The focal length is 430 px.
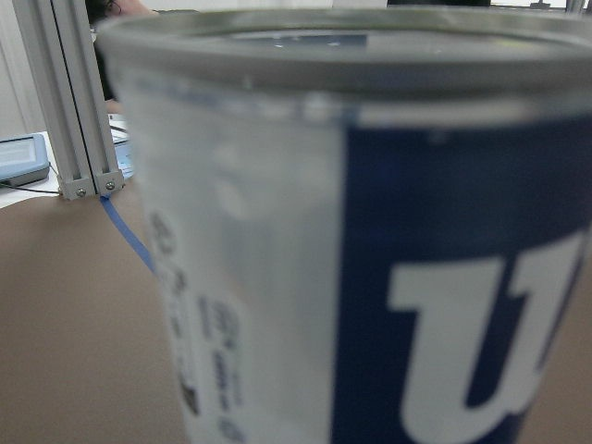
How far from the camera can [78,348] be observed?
303 mm

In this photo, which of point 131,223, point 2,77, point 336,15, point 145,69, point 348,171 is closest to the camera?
point 348,171

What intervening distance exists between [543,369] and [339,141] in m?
0.238

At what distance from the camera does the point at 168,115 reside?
0.520ft

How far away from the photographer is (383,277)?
0.142 m

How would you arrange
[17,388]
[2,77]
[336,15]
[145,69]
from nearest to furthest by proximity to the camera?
[145,69] → [17,388] → [336,15] → [2,77]

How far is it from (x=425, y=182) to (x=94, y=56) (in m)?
0.438

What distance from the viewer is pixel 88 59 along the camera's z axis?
450 mm

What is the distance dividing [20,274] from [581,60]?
1.405ft

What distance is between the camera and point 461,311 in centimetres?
15.5

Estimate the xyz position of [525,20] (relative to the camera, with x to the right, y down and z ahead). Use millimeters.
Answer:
(141, -125, 263)

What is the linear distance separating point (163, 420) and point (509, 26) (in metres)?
0.314

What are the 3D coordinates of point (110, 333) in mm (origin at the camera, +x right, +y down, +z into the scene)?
(-136, 81, 316)

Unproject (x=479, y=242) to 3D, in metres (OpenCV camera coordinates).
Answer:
(0.064, 0.007, 0.149)

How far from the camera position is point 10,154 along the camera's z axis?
85.4cm

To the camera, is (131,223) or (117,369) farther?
(131,223)

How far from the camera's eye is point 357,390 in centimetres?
15.2

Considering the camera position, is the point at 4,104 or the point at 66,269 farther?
the point at 4,104

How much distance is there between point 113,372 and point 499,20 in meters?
0.330

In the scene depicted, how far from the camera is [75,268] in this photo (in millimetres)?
386

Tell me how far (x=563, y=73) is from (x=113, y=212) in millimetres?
439

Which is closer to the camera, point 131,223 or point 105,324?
point 105,324

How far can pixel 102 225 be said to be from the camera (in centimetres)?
45.3
